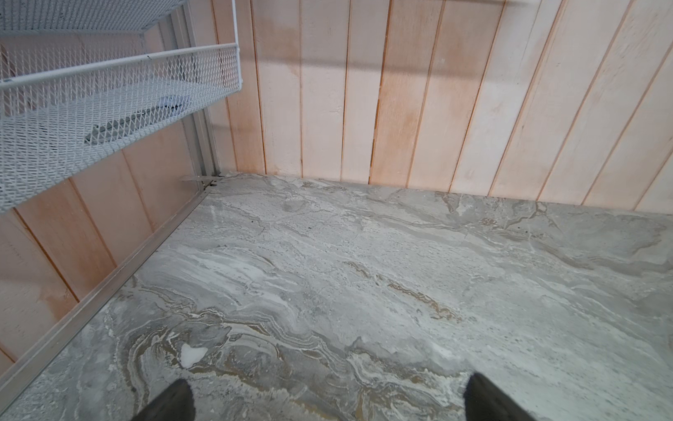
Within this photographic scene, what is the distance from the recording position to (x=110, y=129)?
8.20 inches

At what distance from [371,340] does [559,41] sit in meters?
0.430

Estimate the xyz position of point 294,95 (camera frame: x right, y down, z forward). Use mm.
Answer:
(-66, -167, 451)

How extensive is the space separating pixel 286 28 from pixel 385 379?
0.429 meters

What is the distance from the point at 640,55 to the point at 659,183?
18.7 centimetres

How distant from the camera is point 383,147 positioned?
469 millimetres

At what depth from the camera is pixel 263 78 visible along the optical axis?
17.50 inches

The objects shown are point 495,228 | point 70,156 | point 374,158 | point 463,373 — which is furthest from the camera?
point 374,158

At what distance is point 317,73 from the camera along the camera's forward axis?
0.433m

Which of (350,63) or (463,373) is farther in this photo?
(350,63)

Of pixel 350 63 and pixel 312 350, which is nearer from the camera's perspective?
pixel 312 350

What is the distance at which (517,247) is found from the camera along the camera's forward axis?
34.5cm

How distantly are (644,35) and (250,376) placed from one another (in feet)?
1.883

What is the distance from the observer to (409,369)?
0.696 feet

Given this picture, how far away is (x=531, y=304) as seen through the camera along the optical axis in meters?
0.273

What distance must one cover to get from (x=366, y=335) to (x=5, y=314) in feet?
1.065

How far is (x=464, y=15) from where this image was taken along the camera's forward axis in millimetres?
384

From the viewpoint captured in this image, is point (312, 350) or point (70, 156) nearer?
point (70, 156)

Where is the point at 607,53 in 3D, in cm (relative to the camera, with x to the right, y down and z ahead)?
(34.8, -18.7, 38.4)

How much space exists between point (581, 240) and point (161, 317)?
48.7 centimetres

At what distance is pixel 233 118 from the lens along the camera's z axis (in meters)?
0.478

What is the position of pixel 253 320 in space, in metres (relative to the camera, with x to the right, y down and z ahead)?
(-0.075, 0.093, 0.241)

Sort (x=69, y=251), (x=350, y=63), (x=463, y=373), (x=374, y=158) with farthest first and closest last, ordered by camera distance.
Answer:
(x=374, y=158)
(x=350, y=63)
(x=69, y=251)
(x=463, y=373)
